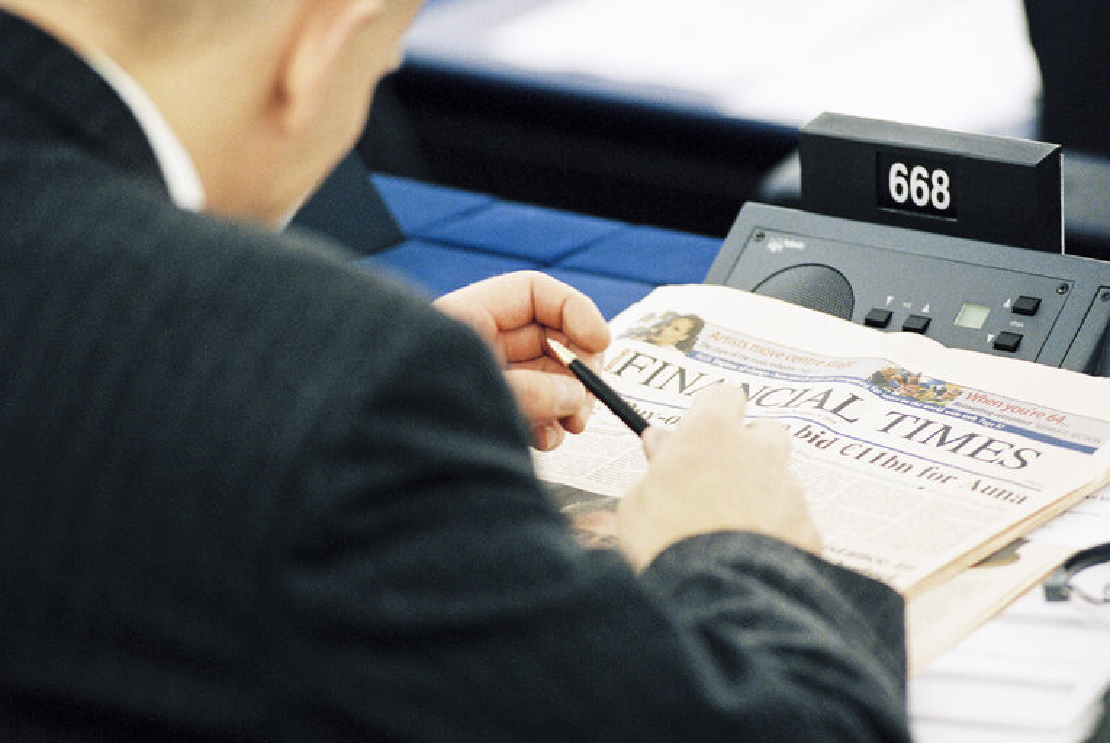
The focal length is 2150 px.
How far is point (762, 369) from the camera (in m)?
1.412
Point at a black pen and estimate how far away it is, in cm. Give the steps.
Position in the image: (598, 388)
Opposite edges: (547, 338), (643, 430)
Apparent size = √((643 − 547)² + (430 − 338)²) = 133 px
Actual size ≈ 8.2 cm
Distance = focal length × actual size / apparent size = 2150 × 8.2 / 133 = 132.6 cm
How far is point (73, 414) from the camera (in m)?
0.891
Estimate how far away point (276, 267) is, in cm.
92.1
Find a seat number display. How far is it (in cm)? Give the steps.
Position in the image: (916, 186)
Opposite edges: (880, 174), (955, 200)
Apparent size = √((955 − 880)² + (200 − 174)²) = 79 px
Actual size ≈ 5.7 cm
Distance = focal length × actual size / apparent size = 2150 × 5.7 / 79 = 155.1 cm
